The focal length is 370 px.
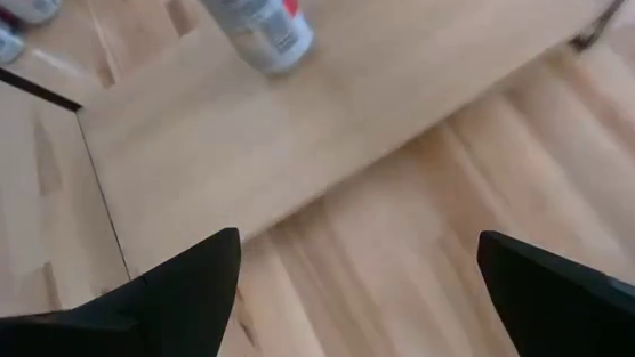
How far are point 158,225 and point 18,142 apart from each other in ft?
0.864

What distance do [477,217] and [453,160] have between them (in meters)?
0.048

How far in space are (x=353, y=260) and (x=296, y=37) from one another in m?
0.175

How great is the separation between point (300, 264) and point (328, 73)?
0.155 meters

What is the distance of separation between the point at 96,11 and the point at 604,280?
0.543m

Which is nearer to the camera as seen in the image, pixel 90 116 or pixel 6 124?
pixel 90 116

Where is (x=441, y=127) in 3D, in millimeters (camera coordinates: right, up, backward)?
(102, 42, -298)

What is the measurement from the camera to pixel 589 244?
0.248m

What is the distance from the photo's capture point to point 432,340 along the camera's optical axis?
10.38 inches

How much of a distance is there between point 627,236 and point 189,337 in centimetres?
29.3

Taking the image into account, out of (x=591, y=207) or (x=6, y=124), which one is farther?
(x=6, y=124)

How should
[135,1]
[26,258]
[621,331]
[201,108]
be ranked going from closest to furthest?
[621,331], [201,108], [26,258], [135,1]

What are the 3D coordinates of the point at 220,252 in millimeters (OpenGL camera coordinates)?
(-23, -18, -89)

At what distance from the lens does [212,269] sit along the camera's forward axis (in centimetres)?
8.5

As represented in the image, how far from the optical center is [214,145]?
30.4cm

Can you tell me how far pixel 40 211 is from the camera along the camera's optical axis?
0.400 metres

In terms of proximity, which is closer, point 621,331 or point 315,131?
point 621,331

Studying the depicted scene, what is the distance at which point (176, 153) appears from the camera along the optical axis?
0.313m

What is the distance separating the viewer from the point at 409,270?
28.0cm

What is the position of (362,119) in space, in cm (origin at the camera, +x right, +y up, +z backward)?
(3.3, 4.4, -27.1)

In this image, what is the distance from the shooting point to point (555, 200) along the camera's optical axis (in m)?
0.261

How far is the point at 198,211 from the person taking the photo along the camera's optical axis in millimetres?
294

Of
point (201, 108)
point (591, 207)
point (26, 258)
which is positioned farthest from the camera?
point (26, 258)
